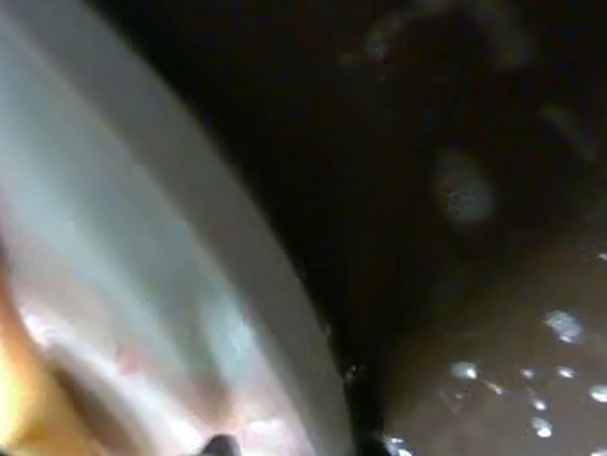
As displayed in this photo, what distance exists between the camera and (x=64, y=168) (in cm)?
7.9

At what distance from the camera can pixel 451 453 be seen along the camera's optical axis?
0.282 ft

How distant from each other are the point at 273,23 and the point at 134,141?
0.079ft

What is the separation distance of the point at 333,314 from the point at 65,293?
0.154ft

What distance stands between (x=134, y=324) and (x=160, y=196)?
0.093ft

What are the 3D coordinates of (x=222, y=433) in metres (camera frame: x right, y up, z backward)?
(-0.014, -0.036, -0.097)

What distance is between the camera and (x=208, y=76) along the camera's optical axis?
0.068 metres

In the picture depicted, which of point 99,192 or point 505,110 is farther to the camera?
point 99,192

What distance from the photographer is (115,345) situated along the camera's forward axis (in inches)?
3.86

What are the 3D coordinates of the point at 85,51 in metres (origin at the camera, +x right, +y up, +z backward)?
(-0.026, 0.021, -0.069)

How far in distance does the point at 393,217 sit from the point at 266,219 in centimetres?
1.7

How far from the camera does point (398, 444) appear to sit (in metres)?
0.090

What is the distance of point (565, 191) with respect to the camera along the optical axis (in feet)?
0.193

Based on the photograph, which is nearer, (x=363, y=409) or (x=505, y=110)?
(x=505, y=110)

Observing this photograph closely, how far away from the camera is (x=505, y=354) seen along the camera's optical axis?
0.237 ft

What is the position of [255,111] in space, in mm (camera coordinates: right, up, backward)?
(-6, 14, -68)

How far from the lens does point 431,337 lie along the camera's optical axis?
0.248 feet

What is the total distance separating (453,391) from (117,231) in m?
0.053

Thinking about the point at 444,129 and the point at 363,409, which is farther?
the point at 363,409

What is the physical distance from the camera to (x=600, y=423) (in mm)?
72
